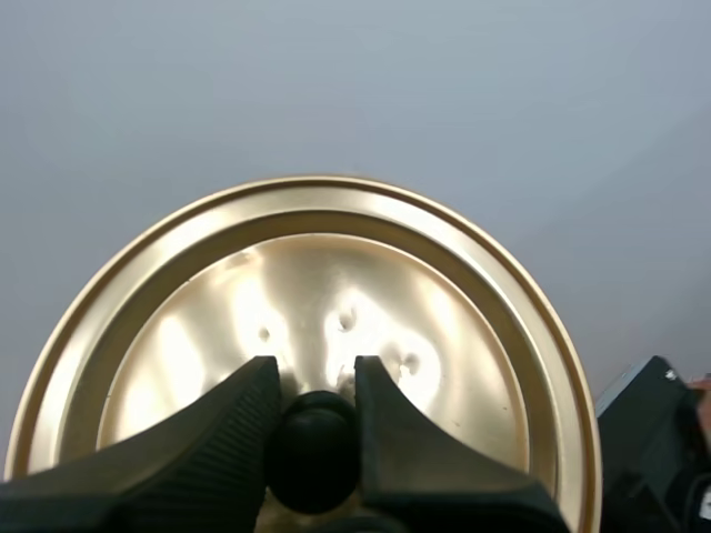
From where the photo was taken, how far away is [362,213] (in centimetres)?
14.4

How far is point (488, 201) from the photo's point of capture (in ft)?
1.264

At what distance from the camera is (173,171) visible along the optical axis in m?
0.304

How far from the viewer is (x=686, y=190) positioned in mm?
457

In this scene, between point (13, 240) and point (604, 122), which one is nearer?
point (13, 240)

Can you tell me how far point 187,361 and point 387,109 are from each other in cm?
24.0

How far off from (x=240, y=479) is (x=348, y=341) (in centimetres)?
5.7

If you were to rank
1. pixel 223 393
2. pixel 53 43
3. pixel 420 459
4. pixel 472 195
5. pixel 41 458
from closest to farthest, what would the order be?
pixel 420 459, pixel 223 393, pixel 41 458, pixel 53 43, pixel 472 195

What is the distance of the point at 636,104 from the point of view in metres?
0.380

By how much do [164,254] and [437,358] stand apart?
9.5 cm

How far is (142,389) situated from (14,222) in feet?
0.820

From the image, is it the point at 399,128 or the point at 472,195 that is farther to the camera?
the point at 472,195

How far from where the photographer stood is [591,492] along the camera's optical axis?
127mm

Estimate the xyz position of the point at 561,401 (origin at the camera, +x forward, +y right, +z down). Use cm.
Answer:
(13.2, 6.1, 4.2)

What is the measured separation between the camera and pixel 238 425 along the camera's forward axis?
0.092m

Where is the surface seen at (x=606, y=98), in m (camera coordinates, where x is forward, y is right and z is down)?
(0.367, 0.208, -0.144)

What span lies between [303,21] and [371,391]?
0.901 ft

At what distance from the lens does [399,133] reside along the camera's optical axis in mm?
327

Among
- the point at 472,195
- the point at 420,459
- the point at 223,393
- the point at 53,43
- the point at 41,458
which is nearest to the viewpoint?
the point at 420,459

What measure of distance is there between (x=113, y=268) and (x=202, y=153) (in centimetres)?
19.0

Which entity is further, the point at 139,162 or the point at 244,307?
the point at 139,162

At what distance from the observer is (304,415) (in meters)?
0.115

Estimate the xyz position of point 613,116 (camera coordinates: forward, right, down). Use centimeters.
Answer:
(37.9, 22.2, -13.3)
